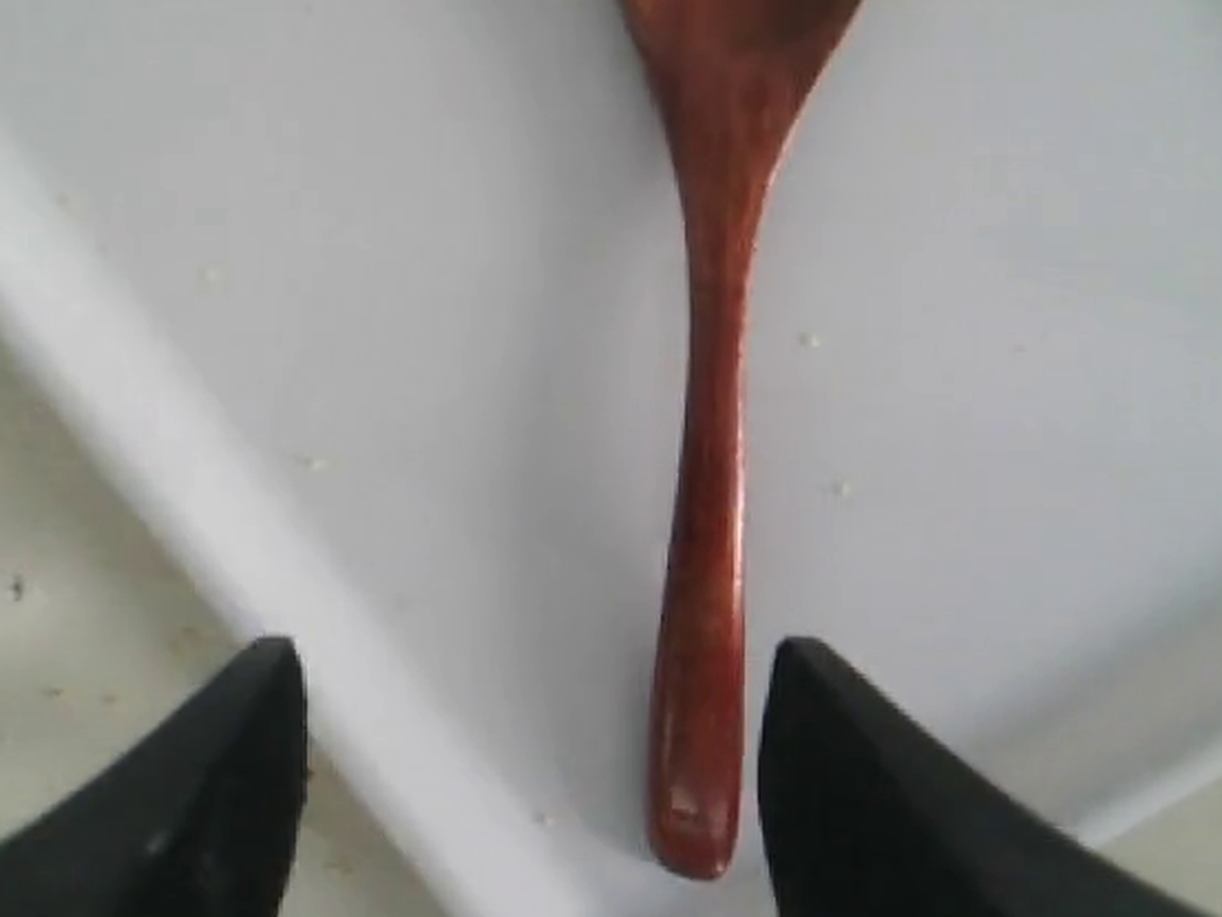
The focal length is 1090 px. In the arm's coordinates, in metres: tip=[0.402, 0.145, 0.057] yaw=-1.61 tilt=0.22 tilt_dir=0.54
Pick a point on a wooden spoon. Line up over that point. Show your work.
Wooden spoon: pixel (736, 25)
Spot straight below the gripper: (579, 557)
Gap right in the image ~ 0.020 m
Gap up in the image ~ 0.082 m
Image right, in the arm's axes = (cos(yaw), sin(yaw)) = (cos(-1.61), sin(-1.61)) = (-0.039, -0.999)
Image up, in the arm's axes = (-sin(yaw), cos(yaw)) = (0.999, -0.039)
Move = gap right * image right + gap up * image up = 0.020 * (-0.039, -0.999) + 0.082 * (0.999, -0.039) = (0.081, -0.023) m
Goal = tip + move = (0.402, 0.145) + (0.081, -0.023) = (0.483, 0.122) m
Distance to move = sqrt(0.081**2 + (-0.023)**2) = 0.084 m
Already lined up (within 0.02 m)? 0.084 >= 0.02, so no
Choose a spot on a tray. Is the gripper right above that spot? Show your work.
Tray: pixel (314, 224)
Spot straight below the gripper: (579, 557)
Gap right in the image ~ -0.044 m
Gap up in the image ~ 0.054 m
Image right, in the arm's axes = (cos(yaw), sin(yaw)) = (cos(-1.61), sin(-1.61)) = (-0.039, -0.999)
Image up, in the arm's axes = (-sin(yaw), cos(yaw)) = (0.999, -0.039)
Move = gap right * image right + gap up * image up = -0.044 * (-0.039, -0.999) + 0.054 * (0.999, -0.039) = (0.056, 0.042) m
Goal = tip + move = (0.402, 0.145) + (0.056, 0.042) = (0.458, 0.187) m
Distance to move = sqrt(0.056**2 + 0.042**2) = 0.070 m
Lined up (within 0.02 m)? 0.070 >= 0.02, so no
